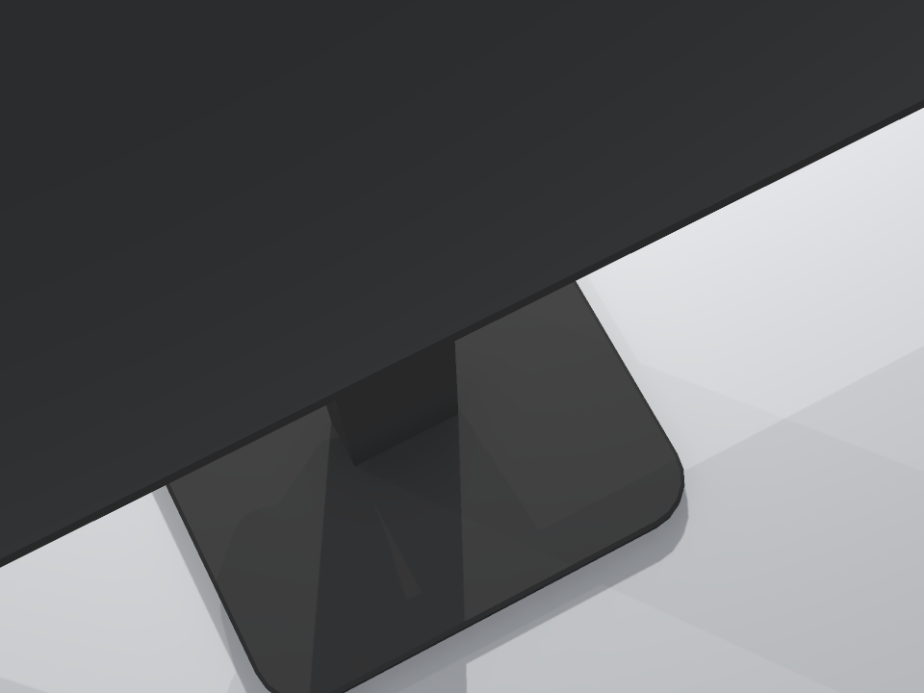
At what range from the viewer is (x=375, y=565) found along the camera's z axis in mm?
749

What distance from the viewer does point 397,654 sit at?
0.736 metres

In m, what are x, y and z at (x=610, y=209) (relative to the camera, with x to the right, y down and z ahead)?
(0.054, -0.050, 0.594)

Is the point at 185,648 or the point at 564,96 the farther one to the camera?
the point at 185,648

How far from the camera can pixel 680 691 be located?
0.739m

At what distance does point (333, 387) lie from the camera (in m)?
0.618

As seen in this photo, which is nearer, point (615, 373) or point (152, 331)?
point (152, 331)

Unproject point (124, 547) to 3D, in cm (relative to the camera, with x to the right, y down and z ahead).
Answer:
(-15.8, 9.4, 76.4)

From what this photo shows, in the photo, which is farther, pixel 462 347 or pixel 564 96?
pixel 462 347

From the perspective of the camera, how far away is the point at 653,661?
2.439 feet

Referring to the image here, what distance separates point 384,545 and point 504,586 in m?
0.059

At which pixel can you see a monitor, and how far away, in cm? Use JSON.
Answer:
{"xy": [361, 246], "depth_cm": 51.2}

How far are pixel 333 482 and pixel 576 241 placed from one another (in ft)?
0.700

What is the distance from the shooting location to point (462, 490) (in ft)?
2.495

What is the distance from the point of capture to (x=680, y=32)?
487 millimetres

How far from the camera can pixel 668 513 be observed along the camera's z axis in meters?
0.756

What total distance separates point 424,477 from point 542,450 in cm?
5.7

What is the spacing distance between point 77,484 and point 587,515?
267mm
